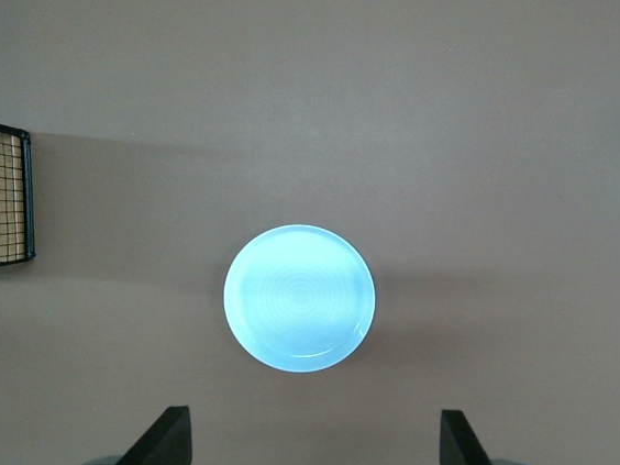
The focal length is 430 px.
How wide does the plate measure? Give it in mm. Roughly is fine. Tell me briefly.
Just about 185 millimeters.
